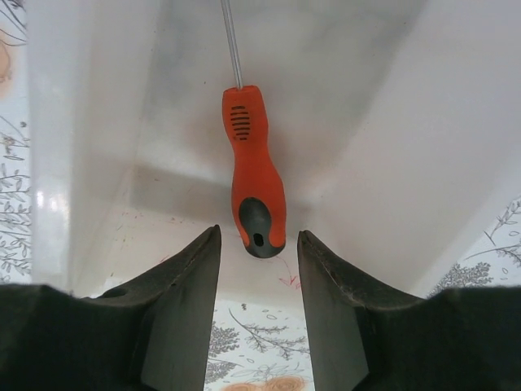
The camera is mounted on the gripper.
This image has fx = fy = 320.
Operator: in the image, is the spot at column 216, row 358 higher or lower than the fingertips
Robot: lower
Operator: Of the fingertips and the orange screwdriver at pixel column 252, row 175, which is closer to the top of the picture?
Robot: the orange screwdriver at pixel column 252, row 175
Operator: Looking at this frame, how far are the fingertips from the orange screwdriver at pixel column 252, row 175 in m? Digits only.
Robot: 0.029
